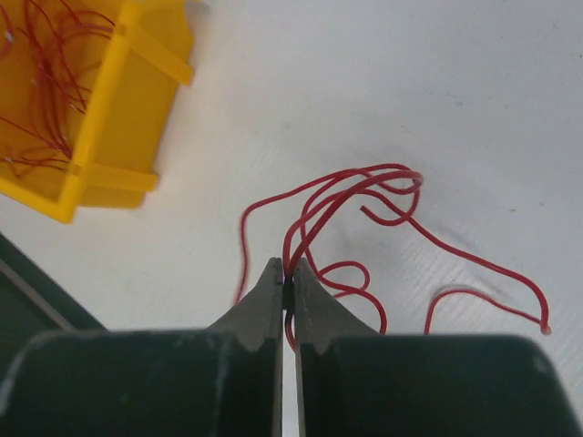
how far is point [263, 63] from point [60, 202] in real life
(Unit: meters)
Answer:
~0.170 meters
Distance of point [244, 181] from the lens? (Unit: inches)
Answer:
~10.7 inches
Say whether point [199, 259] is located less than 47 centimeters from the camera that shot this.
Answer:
yep
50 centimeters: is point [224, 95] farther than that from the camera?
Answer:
nope
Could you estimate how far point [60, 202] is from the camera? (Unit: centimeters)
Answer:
~21.7 centimeters
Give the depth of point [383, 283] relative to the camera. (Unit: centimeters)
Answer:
~24.6 centimeters
